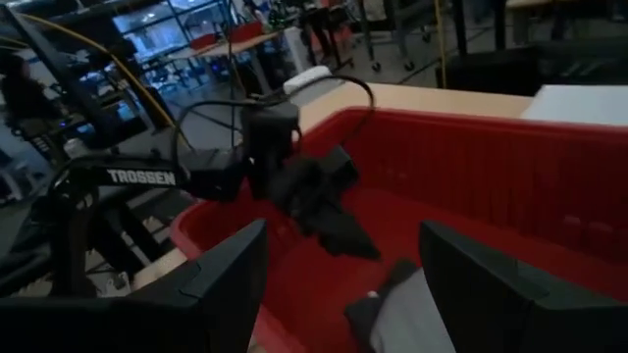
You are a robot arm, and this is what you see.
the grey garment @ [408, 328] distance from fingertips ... 0.321 metres
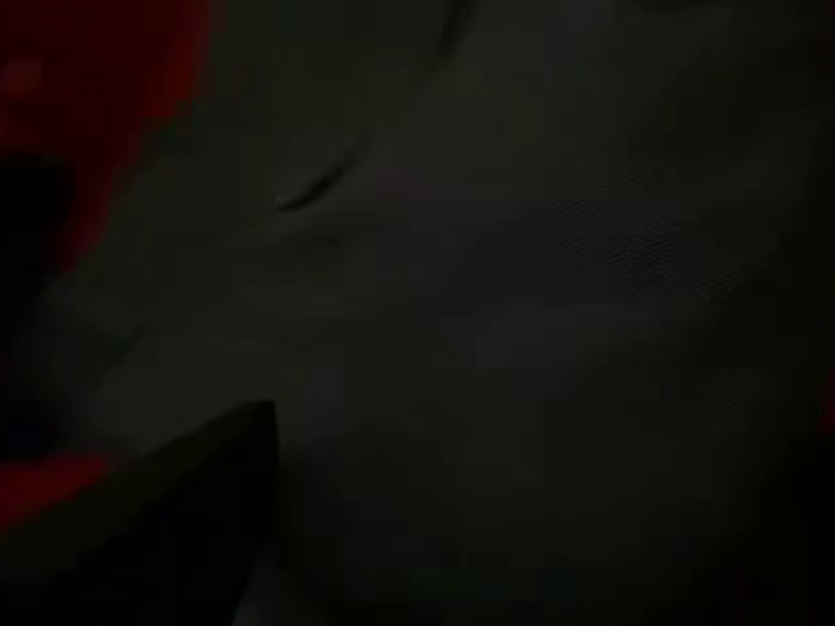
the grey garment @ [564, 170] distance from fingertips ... 0.042 metres
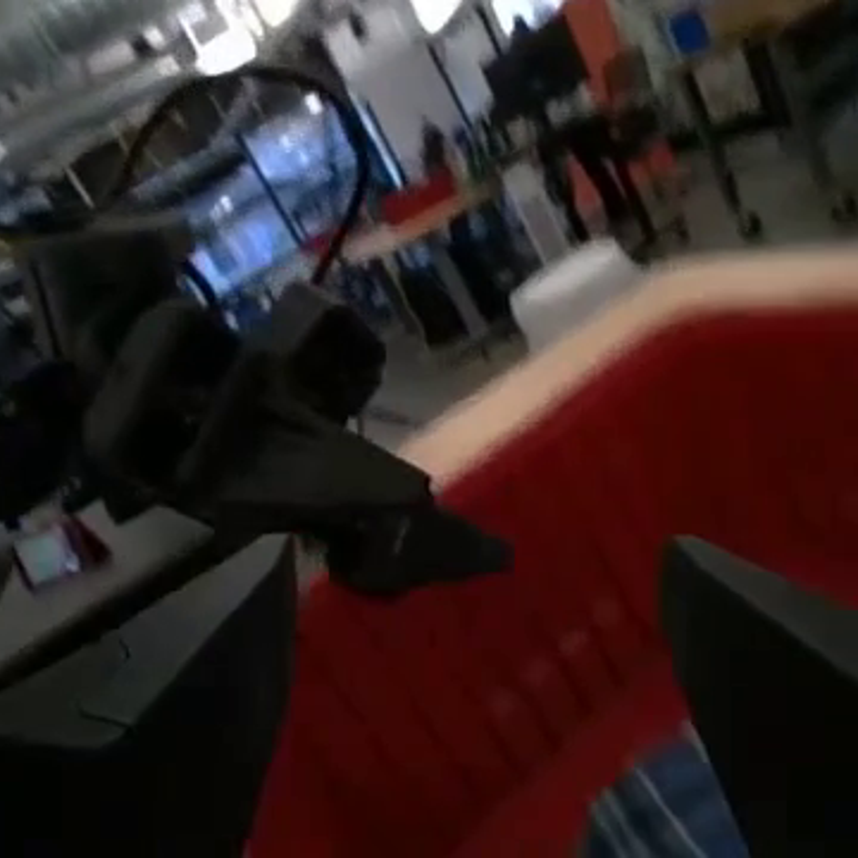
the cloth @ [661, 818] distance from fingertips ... 0.193 metres
